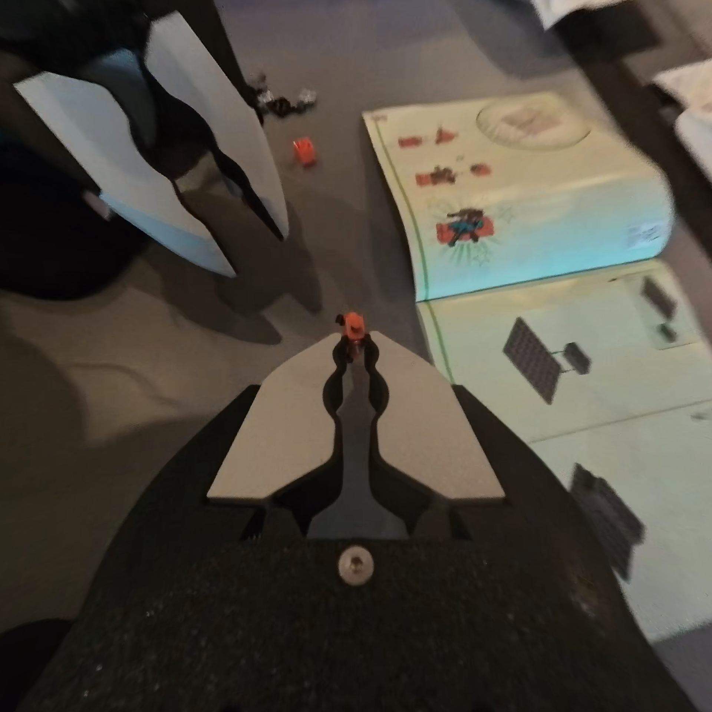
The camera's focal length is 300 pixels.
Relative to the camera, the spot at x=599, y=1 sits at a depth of 264 mm.
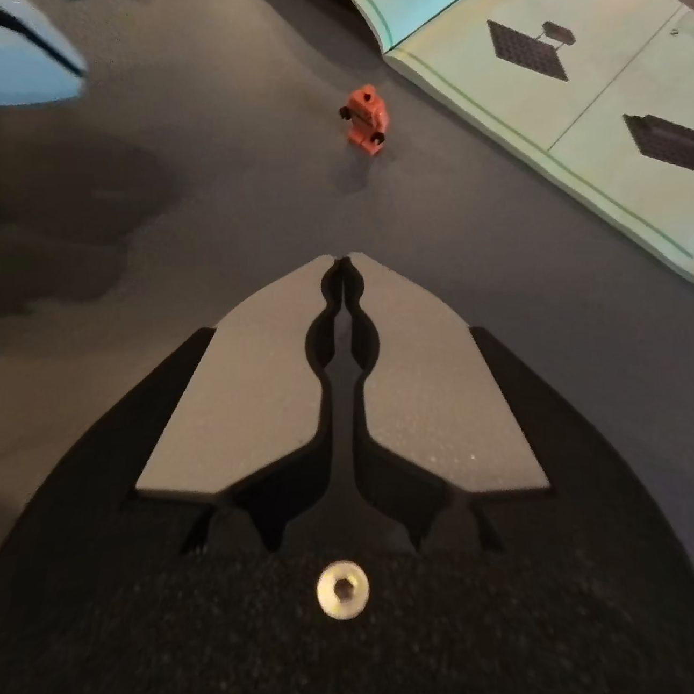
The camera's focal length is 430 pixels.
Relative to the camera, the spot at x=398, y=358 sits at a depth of 89 mm.
